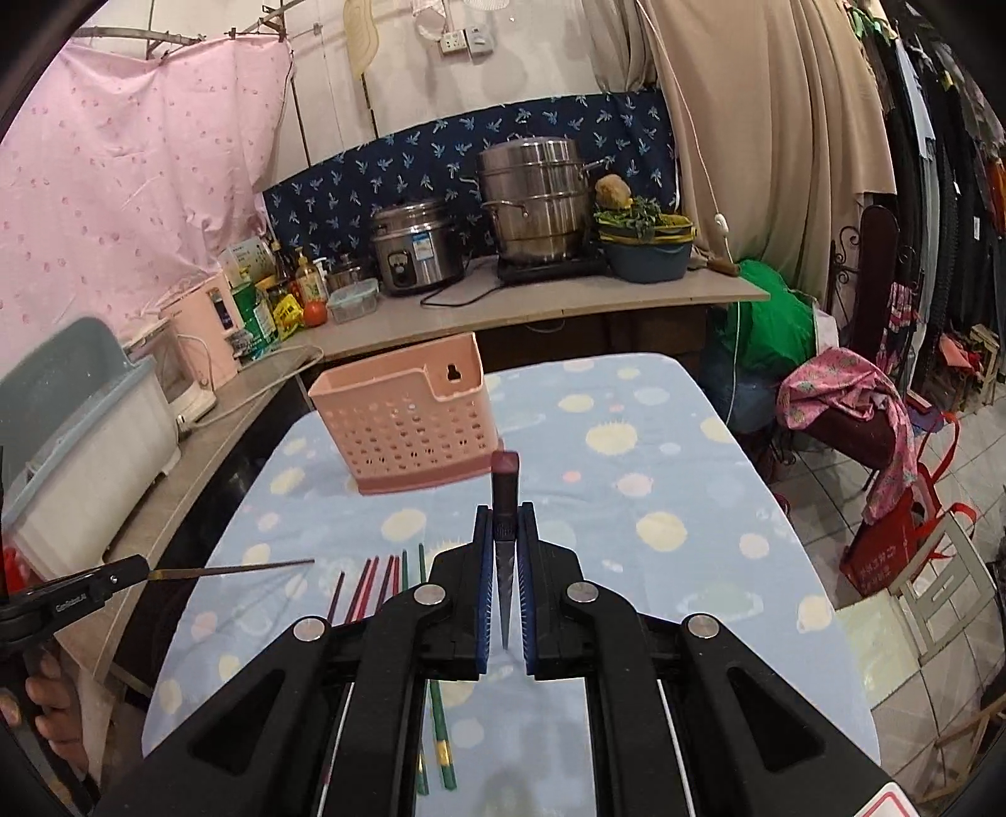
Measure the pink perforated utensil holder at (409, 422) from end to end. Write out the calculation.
Actual span ~ 16.2 cm
Opposite edges: (390, 352), (423, 488)
Span in pixels = sqrt((423 - 390)**2 + (488 - 352)**2) = 140 px
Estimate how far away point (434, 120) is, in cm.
95.9
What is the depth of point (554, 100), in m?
0.921
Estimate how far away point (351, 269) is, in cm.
113.0
